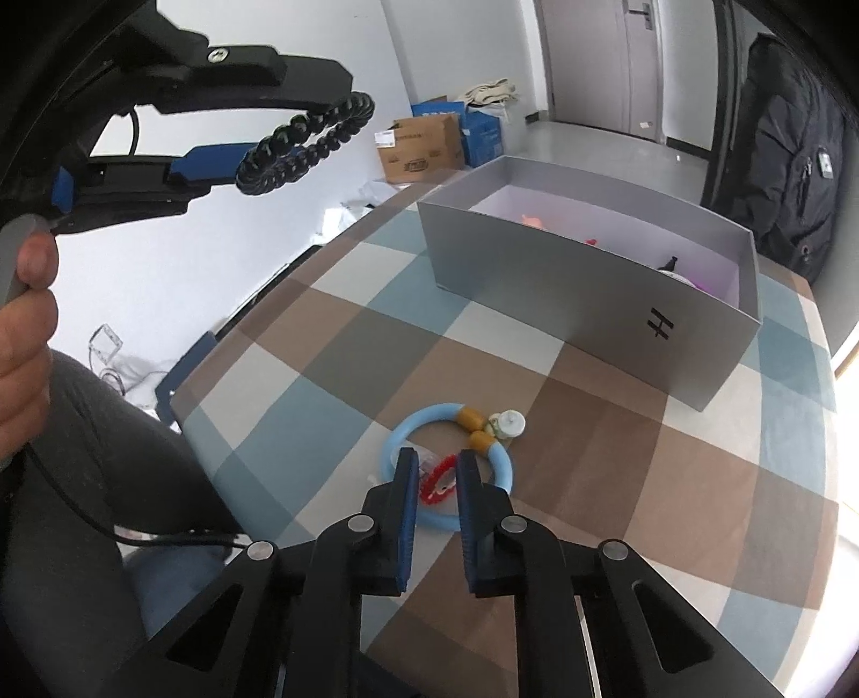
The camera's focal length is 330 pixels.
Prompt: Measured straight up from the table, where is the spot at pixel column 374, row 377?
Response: 0.0 cm

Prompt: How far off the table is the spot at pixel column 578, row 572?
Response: 5.5 cm

